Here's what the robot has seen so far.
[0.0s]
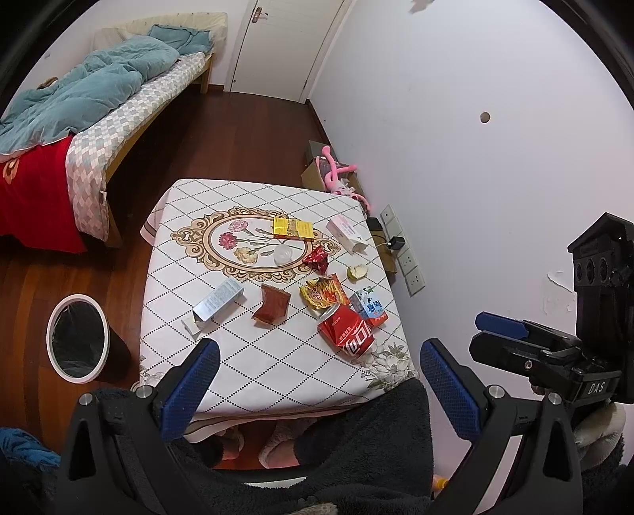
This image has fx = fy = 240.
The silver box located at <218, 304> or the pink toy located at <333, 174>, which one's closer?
The silver box is nearer the lens.

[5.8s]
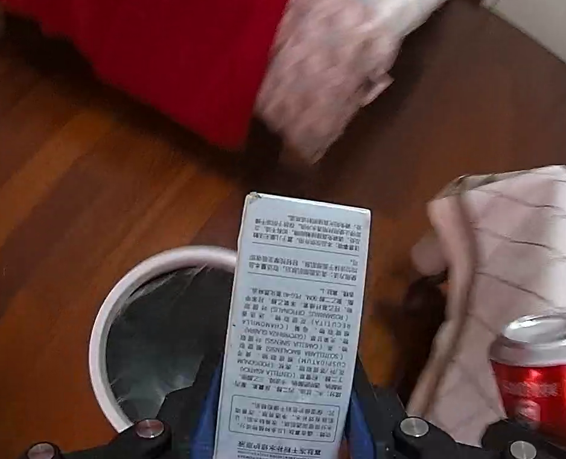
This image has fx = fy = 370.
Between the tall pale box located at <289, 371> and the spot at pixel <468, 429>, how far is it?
28.6 centimeters

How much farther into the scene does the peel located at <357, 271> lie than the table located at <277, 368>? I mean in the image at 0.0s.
Something like 18.1 centimeters.

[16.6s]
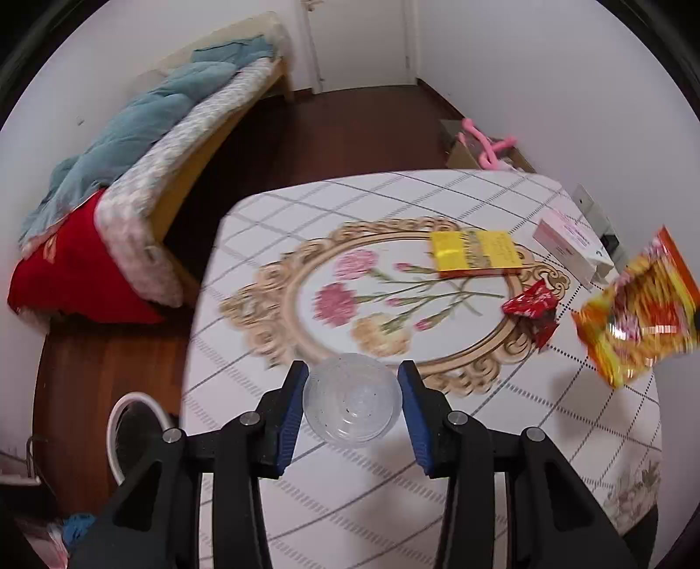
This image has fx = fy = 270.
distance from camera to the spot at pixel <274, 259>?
30.3 centimeters, roughly.

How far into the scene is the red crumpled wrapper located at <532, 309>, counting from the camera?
About 20.5 centimeters.

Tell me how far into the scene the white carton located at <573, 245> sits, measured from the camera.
The depth is 22.4 centimeters.

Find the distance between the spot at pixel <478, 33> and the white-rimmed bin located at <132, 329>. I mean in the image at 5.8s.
The distance is about 198.3 centimeters.

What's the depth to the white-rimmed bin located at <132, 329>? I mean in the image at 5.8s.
Its depth is about 40.7 centimeters.

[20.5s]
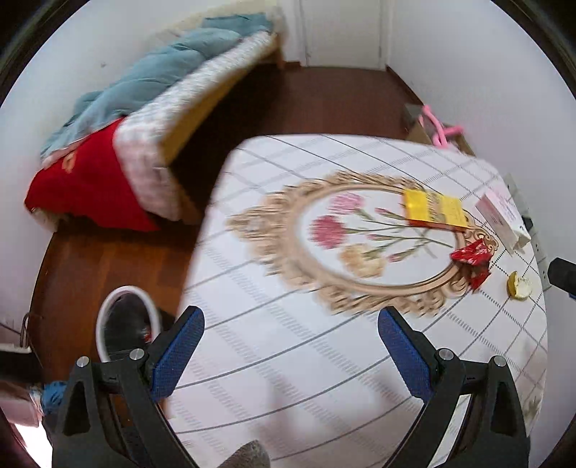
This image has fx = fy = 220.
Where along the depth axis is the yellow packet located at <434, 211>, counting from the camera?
Estimated at 25.1 centimeters.

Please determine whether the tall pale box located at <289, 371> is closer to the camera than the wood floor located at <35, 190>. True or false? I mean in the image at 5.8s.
True.

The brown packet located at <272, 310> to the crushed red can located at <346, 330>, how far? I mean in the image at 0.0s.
It comes to 14.4 centimeters.

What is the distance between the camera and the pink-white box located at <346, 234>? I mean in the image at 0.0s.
About 59.7 centimeters from the camera.

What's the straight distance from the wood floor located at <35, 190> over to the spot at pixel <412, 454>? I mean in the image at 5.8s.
Looks like 88.2 centimeters.

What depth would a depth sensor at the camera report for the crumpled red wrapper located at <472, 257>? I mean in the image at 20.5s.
It's roughly 20.5 centimeters from the lens.

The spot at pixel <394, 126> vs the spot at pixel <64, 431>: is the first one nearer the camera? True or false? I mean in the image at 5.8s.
False.

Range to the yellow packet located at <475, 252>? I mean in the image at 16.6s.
It's about 25.9 centimeters away.

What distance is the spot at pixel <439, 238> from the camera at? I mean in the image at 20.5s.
24.5 centimeters or so.

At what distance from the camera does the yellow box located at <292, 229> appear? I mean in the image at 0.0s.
Somewhere near 57.1 centimeters.

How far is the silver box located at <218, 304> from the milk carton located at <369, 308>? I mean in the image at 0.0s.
About 30.4 centimeters.

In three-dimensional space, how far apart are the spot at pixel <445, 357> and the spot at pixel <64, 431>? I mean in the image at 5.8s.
It comes to 62.3 centimeters.

